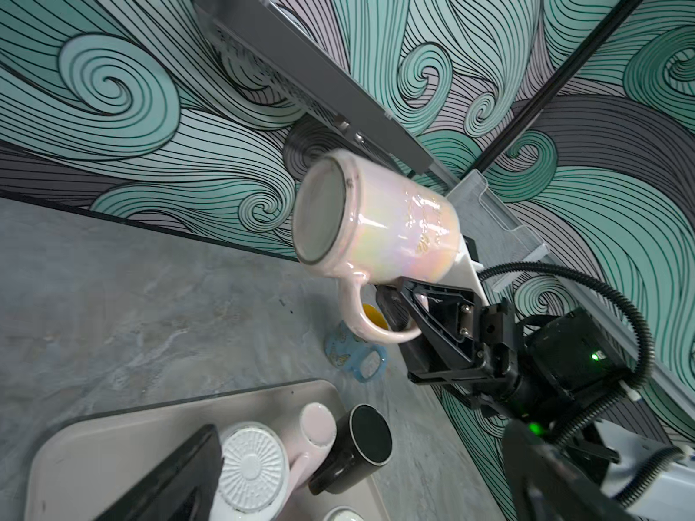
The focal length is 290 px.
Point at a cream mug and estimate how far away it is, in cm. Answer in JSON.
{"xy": [376, 229], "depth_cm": 20.0}
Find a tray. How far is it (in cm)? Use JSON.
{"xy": [98, 456], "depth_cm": 29.3}
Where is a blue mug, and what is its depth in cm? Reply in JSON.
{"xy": [350, 350], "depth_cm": 56.7}
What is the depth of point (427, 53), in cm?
56.9
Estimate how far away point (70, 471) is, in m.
0.274
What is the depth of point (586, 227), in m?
0.674
